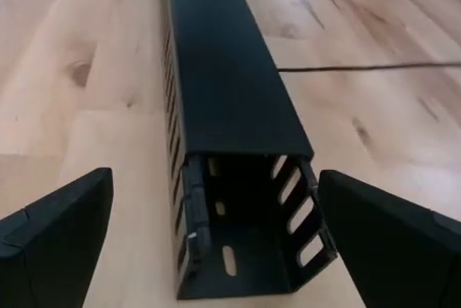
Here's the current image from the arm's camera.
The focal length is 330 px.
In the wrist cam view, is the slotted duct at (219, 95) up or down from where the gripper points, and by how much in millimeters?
up 20
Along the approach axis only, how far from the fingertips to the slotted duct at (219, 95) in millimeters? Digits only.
44
